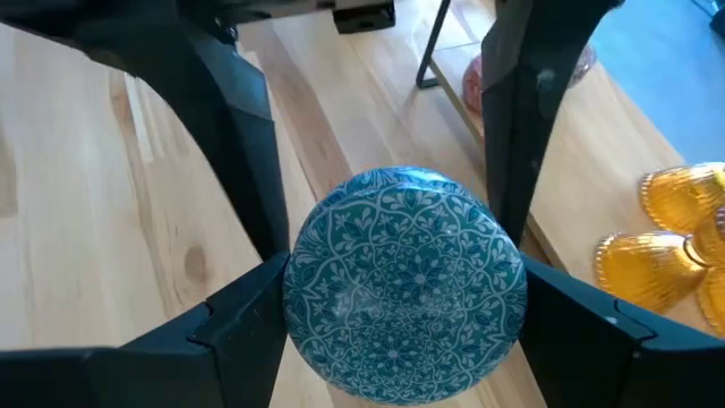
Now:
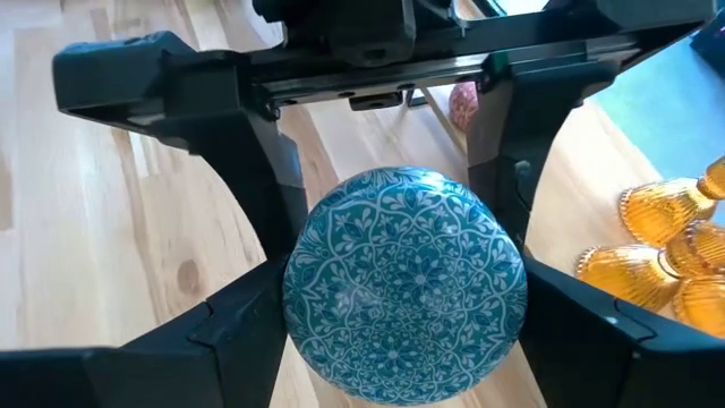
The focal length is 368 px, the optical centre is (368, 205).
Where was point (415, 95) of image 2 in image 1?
[426, 76]
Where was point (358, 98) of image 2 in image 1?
moved
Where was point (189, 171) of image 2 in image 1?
[194, 154]
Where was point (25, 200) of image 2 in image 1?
[28, 185]
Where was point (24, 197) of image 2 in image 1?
[27, 183]
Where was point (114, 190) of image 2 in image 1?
[118, 176]
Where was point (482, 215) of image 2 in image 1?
moved
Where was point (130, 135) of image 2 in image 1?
[133, 119]
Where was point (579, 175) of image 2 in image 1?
[598, 158]
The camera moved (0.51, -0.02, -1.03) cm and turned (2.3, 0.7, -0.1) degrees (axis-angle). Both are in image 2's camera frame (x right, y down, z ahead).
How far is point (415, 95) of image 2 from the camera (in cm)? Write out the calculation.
Match in image 1: (426, 76)
Lens distortion: small
Without the rotation = (426, 76) rotated by (-2.3, -0.7, 0.1) degrees = (421, 93)
Disparity in x = 421 - 415 = 6 px, too small to triangulate
Estimated depth ≈ 43.7 cm
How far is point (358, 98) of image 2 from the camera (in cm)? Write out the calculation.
Match in image 1: it moved, so can't triangulate
Estimated depth ≈ 12.3 cm
